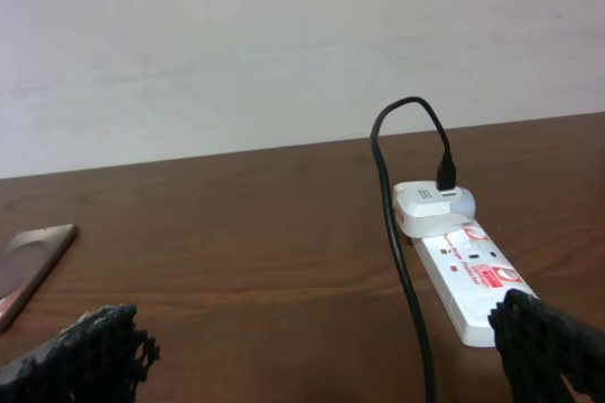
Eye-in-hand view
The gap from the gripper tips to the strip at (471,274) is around 24.0 centimetres.
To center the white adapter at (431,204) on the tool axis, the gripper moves 11.4 centimetres to the right and 7.0 centimetres down.
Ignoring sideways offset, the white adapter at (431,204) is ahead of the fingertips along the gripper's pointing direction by 22.8 centimetres.
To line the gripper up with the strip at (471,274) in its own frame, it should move 13.3 centimetres to the right and 10.5 centimetres down.
